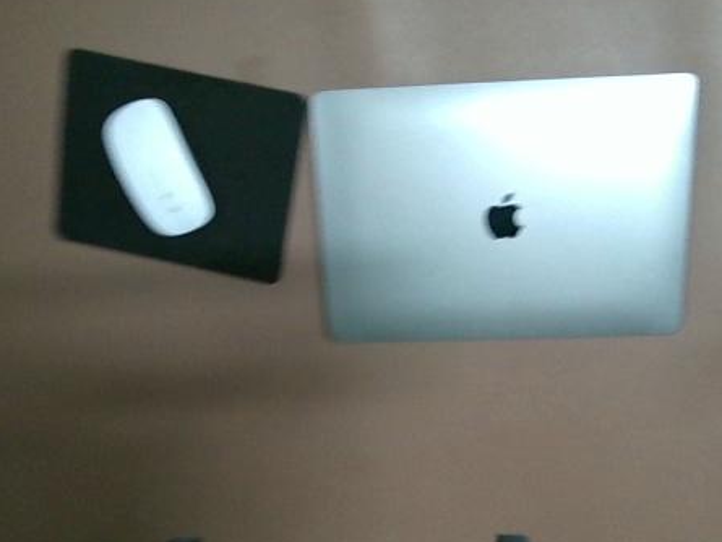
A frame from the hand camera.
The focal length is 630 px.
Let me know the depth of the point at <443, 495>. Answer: 57.7 cm
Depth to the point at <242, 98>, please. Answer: 53.4 cm
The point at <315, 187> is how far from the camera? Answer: 54.0 cm
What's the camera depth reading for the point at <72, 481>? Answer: 62.0 cm
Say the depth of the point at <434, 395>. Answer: 56.0 cm
